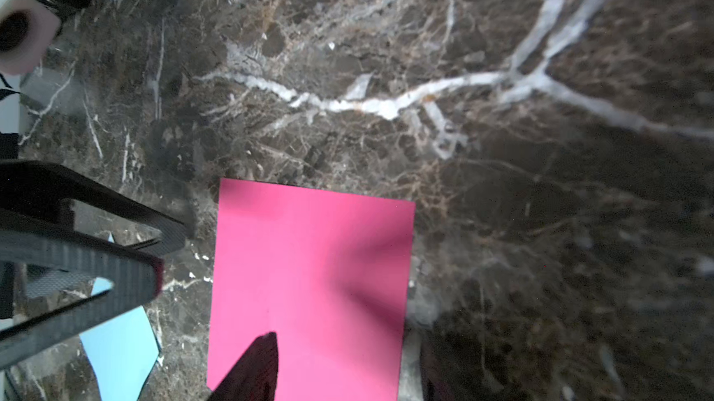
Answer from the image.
Prompt: right or left: where does the pink paper at (312, 277) have to go to get to the light blue paper at (120, 344)?
Response: Left.

Prompt: Starting at the pink paper at (312, 277) in the picture, would you move down or up to reach the light blue paper at (120, 344)?
Response: Down.

Prompt: To get to the pink paper at (312, 277), which way along the depth axis does the light blue paper at (120, 344) move, closer to the camera or farther from it?
Response: Closer.

